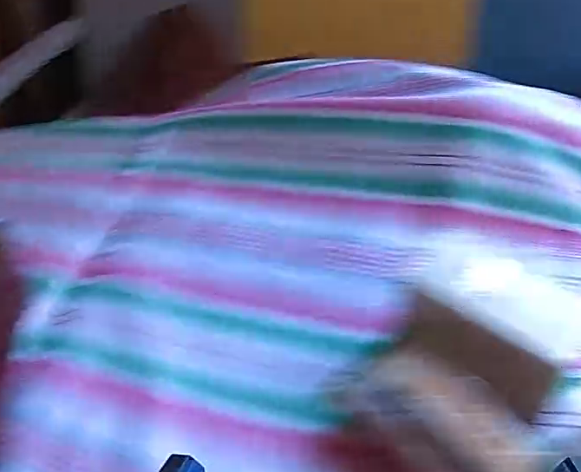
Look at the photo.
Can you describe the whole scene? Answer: A motion-blurred view shows a surface covered with white fabric that has pink and green stripes. At the lower right is a blurry item with brown, tan and shiny white areas. Behind the fabric are patches of yellow and dark blue, with something reddish-brown at the upper left.
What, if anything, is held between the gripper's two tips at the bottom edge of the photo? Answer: Nothing is clearly held
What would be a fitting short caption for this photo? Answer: Blurry view of striped fabric
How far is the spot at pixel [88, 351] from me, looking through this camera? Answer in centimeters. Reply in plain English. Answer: The range from the camera to the spot at pixel [88, 351] is 30.3 cm.
